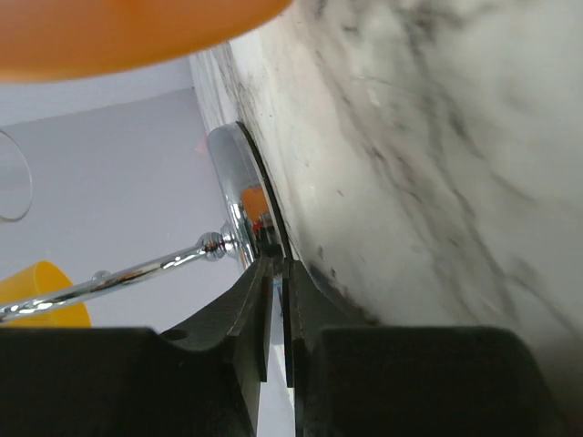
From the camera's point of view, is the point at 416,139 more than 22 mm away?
yes

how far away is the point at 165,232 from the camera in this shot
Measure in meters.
0.563 m

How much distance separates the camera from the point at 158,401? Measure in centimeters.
4.2 cm

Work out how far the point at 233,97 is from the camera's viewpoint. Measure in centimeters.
21.5 cm

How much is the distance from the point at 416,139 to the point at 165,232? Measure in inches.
21.9 in

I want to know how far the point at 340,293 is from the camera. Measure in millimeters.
117 mm

